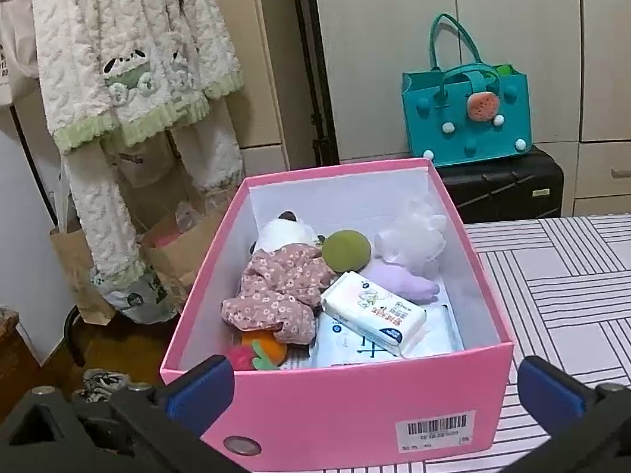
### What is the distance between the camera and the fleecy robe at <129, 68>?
About 76 centimetres.

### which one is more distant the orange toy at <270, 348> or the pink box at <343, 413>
The orange toy.

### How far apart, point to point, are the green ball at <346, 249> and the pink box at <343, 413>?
About 19 centimetres.

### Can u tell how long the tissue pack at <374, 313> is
About 9 centimetres.

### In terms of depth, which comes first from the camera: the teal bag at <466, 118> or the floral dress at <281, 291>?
The floral dress.

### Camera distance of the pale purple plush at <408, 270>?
About 43 centimetres.

